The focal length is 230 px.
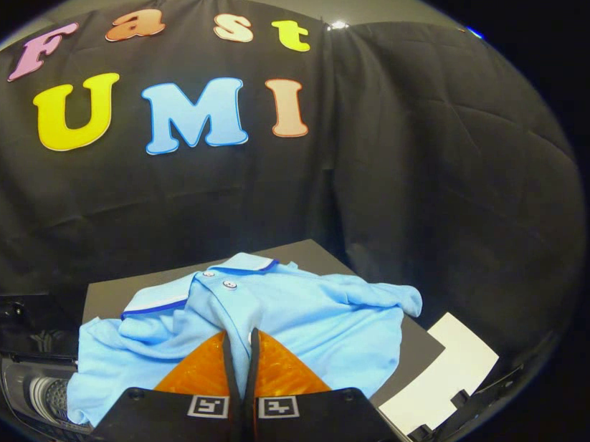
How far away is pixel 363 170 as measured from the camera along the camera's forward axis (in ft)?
3.11

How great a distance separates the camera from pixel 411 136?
2.640ft

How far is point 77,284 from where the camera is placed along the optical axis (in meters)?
0.54

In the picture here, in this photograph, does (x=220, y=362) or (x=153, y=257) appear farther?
(x=153, y=257)

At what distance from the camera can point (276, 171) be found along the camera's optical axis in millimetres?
913

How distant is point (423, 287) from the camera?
2.824 feet

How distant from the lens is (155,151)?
2.075 feet

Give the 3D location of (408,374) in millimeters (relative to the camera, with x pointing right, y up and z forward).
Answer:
(134, -175, 174)

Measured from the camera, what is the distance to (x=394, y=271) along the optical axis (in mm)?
934

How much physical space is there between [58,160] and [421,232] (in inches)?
52.47

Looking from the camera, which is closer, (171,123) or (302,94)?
(171,123)

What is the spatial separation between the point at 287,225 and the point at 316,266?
68.8 cm

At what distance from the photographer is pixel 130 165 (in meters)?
0.59

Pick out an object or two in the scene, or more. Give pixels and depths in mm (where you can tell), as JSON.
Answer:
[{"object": "light blue polo shirt", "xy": [277, 311]}, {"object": "white sheet", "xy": [446, 375]}, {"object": "washing machine", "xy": [41, 393]}, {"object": "dark counter", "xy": [414, 350], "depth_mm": 205}, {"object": "dark lid", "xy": [5, 318]}]

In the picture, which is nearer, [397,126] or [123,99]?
[123,99]

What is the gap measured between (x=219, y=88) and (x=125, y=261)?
0.79 metres

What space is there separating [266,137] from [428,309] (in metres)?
1.06

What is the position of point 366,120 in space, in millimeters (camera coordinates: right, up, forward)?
(327, 491, 894)
